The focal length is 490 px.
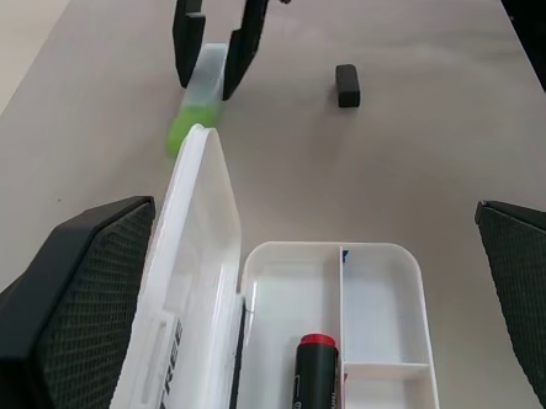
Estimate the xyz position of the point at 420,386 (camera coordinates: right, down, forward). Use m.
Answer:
(0.062, 0.077, 0.206)

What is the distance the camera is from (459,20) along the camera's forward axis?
377mm

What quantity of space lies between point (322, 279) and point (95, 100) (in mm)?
224

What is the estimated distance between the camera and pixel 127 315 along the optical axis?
85 millimetres

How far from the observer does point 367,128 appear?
0.311 metres

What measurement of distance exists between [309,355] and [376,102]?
0.186 meters

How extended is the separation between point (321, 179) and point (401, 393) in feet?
0.418

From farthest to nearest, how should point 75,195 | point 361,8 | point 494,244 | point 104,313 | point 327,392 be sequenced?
point 361,8
point 75,195
point 327,392
point 494,244
point 104,313

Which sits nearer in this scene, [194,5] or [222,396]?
[222,396]

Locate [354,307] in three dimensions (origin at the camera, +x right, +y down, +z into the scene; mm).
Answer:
(38, 49, 232)

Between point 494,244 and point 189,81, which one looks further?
point 189,81

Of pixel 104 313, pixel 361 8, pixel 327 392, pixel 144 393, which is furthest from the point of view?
pixel 361 8

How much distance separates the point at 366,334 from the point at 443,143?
0.138 metres

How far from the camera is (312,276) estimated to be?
0.244 m

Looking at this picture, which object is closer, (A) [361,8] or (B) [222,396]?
(B) [222,396]

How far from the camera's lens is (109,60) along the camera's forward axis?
0.386 metres

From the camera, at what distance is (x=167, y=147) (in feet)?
1.035

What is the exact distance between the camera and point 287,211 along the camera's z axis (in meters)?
0.275

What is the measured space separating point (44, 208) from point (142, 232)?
236 mm

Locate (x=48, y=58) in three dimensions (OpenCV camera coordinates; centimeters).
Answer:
(-18.8, -12.2, 40.0)

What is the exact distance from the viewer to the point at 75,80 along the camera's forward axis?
37.5 centimetres

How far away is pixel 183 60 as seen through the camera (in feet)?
1.104

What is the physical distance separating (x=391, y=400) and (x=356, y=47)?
0.259 meters
